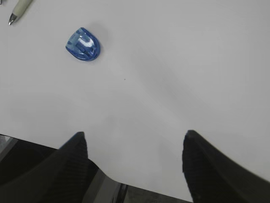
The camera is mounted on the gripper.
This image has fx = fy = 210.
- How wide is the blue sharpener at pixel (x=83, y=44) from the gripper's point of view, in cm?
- 4.2 centimetres
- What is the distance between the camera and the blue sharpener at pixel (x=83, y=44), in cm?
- 26.7 centimetres
